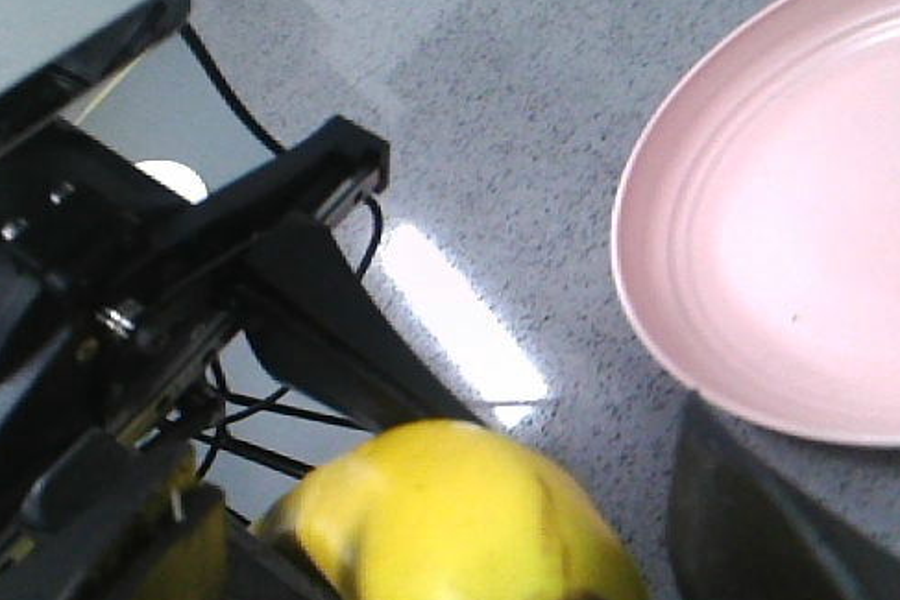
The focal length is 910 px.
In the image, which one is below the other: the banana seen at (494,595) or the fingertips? the banana seen at (494,595)
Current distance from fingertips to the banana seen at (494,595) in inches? approx. 0.8 inches
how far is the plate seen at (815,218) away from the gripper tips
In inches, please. approx. 9.8 inches
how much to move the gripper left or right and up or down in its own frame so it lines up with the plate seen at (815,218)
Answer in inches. 5.3 inches to the right, 1.2 inches down
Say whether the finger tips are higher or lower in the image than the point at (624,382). lower
